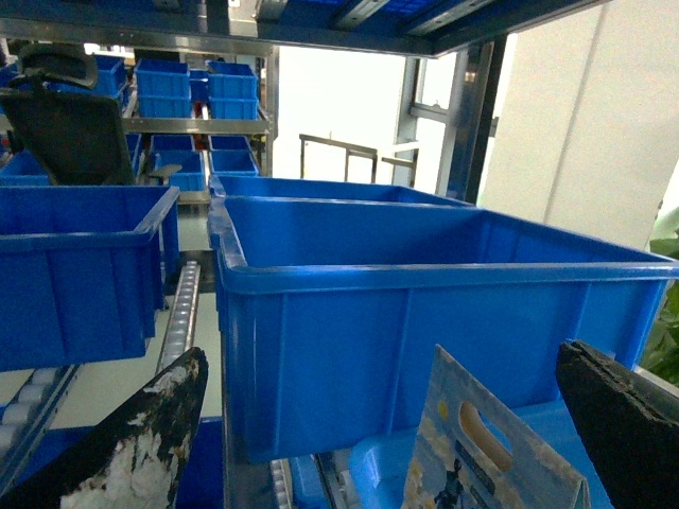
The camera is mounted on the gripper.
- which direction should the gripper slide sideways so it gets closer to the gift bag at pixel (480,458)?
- Right.
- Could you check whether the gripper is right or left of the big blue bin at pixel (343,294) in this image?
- Right.
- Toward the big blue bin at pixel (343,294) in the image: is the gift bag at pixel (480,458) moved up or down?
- Up.
